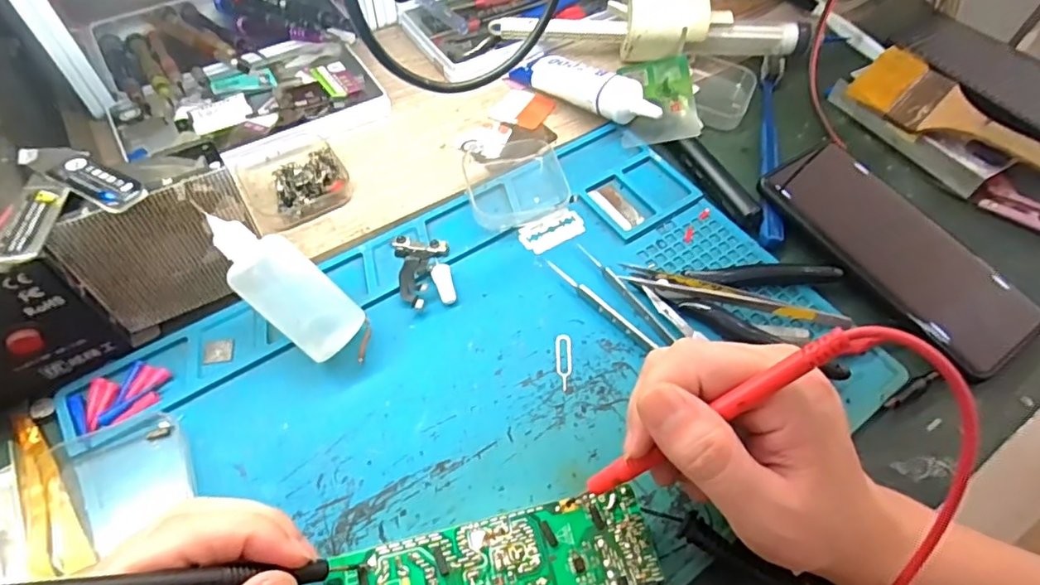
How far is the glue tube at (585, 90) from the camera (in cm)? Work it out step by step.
Opposite edges: (528, 62), (662, 116)
True size ≈ 10.5 cm
Size in the image = √((662 − 528)² + (116 − 62)²) = 144 px
Focal length ≈ 570 px
Depth = focal length × true size / size in the image = 570 × 10.5 / 144 = 41.6 cm
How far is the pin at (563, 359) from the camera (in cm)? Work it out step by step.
Opposite edges: (562, 334), (564, 391)
True size ≈ 3.2 cm
Size in the image = √((564 − 562)² + (391 − 334)²) = 57 px
Depth = focal length × true size / size in the image = 570 × 3.2 / 57 = 32.0 cm
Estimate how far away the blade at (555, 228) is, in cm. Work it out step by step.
Opposite edges: (522, 244), (580, 216)
True size ≈ 4.1 cm
Size in the image = √((580 − 522)² + (244 − 216)²) = 64 px
Depth = focal length × true size / size in the image = 570 × 4.1 / 64 = 36.5 cm
